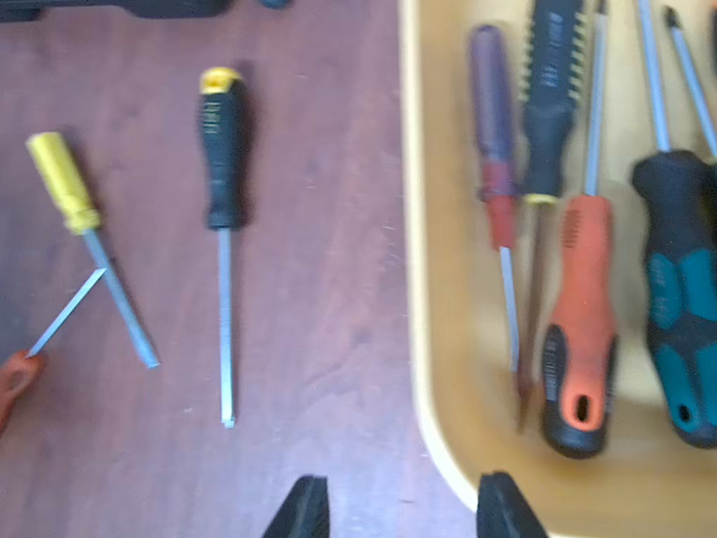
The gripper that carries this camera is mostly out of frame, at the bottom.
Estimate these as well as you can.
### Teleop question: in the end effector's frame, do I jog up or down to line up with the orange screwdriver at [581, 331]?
Down.

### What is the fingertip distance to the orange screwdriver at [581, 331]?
4.7 inches.

